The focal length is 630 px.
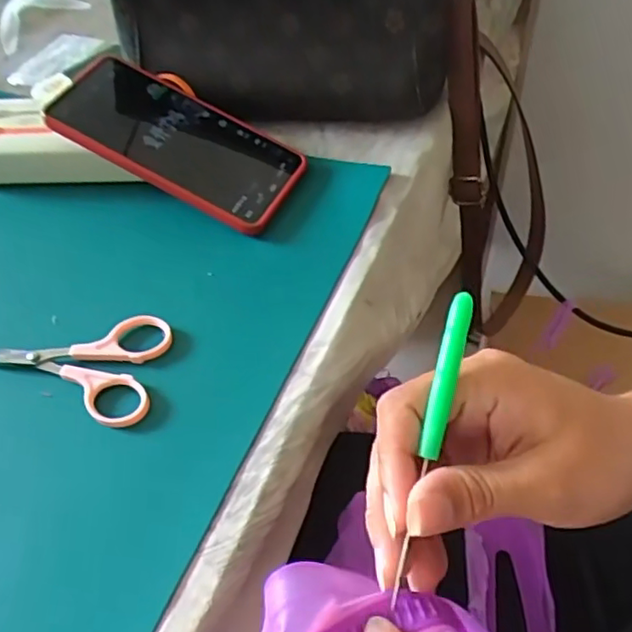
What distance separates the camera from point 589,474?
0.761 ft

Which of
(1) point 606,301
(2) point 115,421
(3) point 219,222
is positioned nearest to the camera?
(2) point 115,421

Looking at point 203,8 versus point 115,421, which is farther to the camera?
point 203,8

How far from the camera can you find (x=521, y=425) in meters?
0.24

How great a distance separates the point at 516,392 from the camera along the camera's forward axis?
236 mm

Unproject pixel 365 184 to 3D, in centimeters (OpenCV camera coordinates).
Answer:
(3.4, -8.9, 42.9)

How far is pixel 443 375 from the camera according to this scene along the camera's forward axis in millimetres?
234

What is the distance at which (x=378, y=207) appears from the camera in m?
0.42

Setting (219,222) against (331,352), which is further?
(219,222)

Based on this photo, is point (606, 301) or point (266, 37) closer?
point (266, 37)

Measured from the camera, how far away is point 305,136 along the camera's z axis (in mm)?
465

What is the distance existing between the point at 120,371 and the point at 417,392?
0.18 metres

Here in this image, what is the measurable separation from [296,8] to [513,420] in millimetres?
313

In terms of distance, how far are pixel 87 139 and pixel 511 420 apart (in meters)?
0.32

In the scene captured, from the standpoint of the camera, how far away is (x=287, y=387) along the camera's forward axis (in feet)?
1.10

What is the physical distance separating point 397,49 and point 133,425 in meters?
0.29

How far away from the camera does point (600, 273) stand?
0.94m

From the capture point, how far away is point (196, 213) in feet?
1.35

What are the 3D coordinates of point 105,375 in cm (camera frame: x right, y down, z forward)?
(-11.4, 3.3, 34.4)

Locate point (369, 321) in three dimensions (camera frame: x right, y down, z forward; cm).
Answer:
(3.1, 0.3, 36.8)

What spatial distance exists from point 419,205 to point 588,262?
0.60 meters

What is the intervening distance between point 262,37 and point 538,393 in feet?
1.03

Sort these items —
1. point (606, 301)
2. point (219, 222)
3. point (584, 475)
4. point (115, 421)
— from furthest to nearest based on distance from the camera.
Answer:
point (606, 301)
point (219, 222)
point (115, 421)
point (584, 475)
